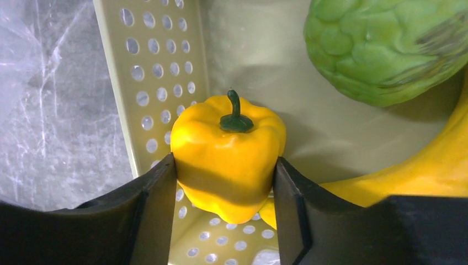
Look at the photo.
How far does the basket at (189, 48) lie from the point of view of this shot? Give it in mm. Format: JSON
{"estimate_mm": 173}

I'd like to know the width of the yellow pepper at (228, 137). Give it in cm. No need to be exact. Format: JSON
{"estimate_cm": 6}

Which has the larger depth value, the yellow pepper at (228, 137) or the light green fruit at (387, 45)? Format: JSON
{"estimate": "yellow pepper"}

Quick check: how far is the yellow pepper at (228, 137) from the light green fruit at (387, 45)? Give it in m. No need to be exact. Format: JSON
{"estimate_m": 0.08}

